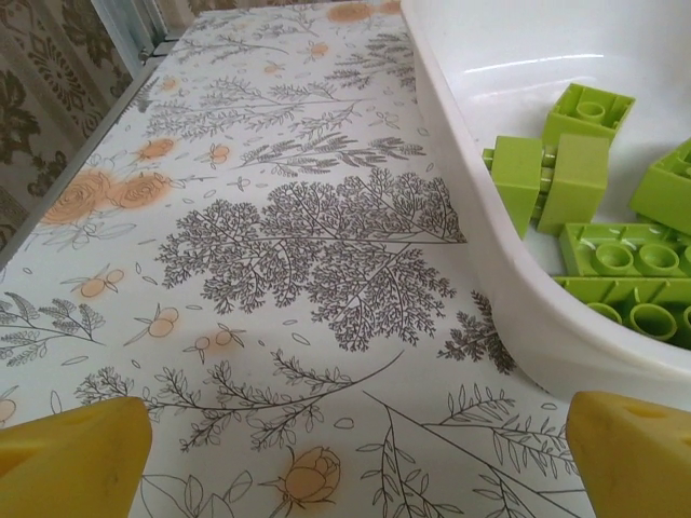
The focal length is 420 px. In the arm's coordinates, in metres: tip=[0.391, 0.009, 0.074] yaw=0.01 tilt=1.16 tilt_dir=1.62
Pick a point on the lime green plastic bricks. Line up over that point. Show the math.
Lime green plastic bricks: at (637, 254)
Where the gripper would land: (374, 478)
Gap right in the image ≈ 0.107 m
Gap up in the image ≈ 0.072 m
Image right, in the arm's axes = (cos(yaw), sin(yaw)) = (cos(0.01), sin(0.01)) = (1.000, 0.010)
Image up, in the arm's axes = (-sin(yaw), cos(yaw)) = (-0.010, 1.000)
Move = gap right × image right + gap up × image up = 0.107 × (1.000, 0.010) + 0.072 × (-0.010, 1.000) = (0.106, 0.073) m
Target = tip + move = (0.391, 0.009) + (0.106, 0.073) = (0.497, 0.082) m
Distance to move = √(0.106² + 0.073²) = 0.129 m
Lined up before moving (within 0.02 m)? 0.129 ≥ 0.02, so no
